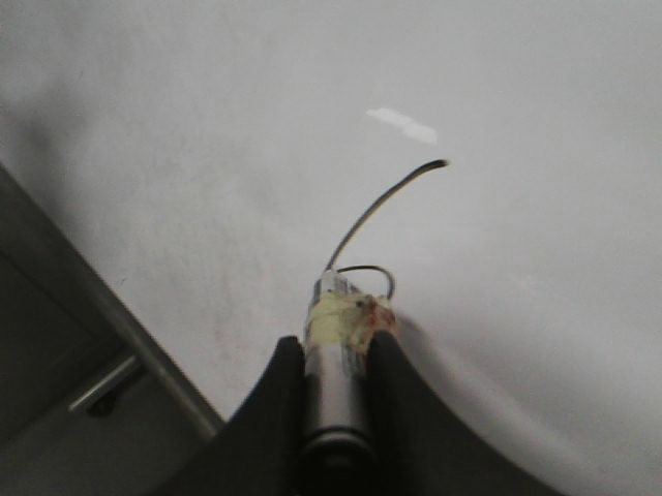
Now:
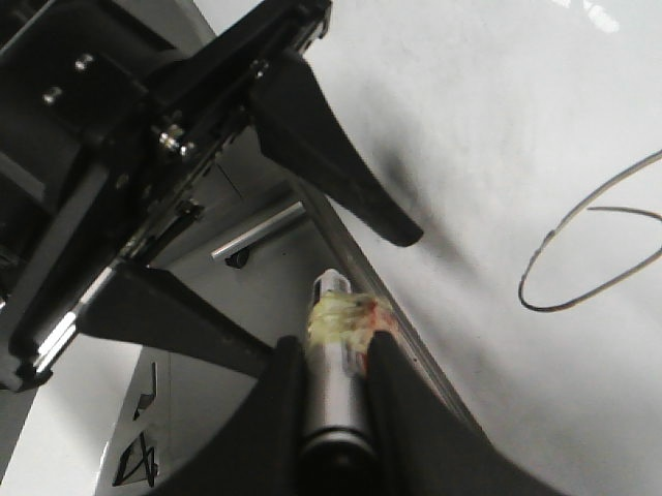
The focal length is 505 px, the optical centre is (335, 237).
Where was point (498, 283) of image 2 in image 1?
hidden
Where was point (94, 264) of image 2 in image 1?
out of view
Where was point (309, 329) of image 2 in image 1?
moved
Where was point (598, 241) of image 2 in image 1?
hidden
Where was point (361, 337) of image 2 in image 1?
moved
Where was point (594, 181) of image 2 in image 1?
[330, 249]
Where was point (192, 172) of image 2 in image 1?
moved
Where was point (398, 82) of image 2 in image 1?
[174, 191]
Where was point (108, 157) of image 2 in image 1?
moved
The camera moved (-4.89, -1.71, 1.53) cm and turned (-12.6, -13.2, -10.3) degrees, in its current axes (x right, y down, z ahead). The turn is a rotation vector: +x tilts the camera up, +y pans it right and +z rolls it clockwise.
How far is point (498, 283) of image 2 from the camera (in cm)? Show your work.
In image 1: hidden, so can't triangulate
Depth by eye ≈ 23.7 cm
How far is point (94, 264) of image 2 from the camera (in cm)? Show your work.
In image 1: out of view, so can't triangulate
Depth by eye ≈ 15.7 cm
